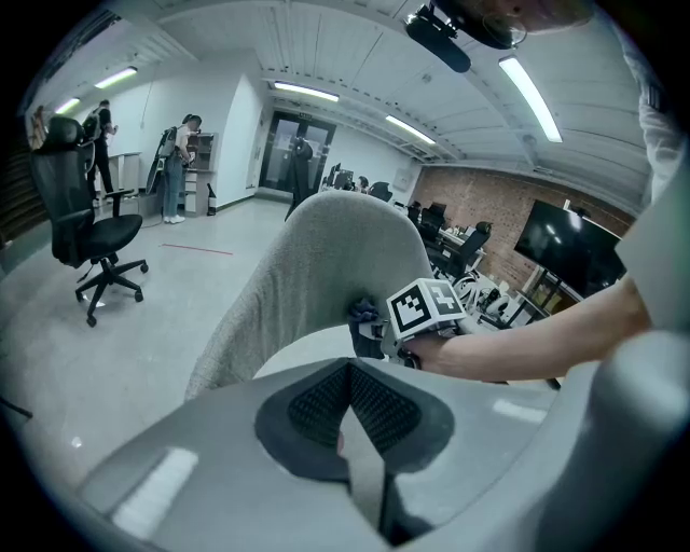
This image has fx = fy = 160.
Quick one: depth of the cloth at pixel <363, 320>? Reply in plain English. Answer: The camera sees the cloth at pixel <363, 320> at a depth of 0.33 m.
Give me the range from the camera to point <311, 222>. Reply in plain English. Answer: In this image, the depth of point <311, 222> is roughly 0.23 m.
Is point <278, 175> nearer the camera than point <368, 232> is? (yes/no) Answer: No.
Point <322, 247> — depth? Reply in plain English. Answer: Point <322, 247> appears at a camera distance of 0.26 m.
